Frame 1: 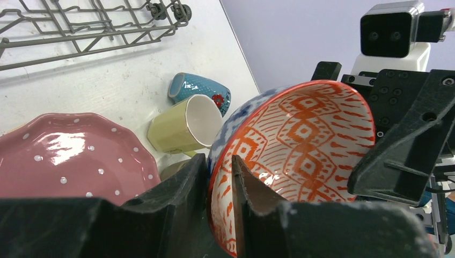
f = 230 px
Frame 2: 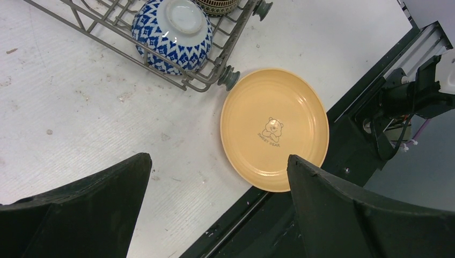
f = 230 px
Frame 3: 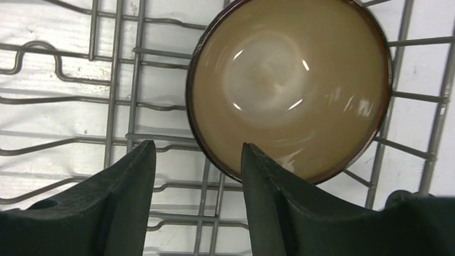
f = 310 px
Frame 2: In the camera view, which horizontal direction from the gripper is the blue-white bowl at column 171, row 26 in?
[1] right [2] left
2
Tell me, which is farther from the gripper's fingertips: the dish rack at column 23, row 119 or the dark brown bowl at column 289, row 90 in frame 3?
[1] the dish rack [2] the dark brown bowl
1
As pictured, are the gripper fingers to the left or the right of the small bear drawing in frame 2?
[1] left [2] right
1
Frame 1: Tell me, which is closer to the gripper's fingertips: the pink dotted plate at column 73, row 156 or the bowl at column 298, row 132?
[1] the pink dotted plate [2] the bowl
2
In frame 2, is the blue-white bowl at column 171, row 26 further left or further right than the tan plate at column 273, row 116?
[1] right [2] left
2
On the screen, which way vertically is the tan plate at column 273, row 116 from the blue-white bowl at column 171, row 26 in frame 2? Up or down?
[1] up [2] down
2
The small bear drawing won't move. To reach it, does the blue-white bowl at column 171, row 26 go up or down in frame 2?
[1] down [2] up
1
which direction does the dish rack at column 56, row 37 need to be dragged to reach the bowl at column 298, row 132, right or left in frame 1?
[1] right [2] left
1
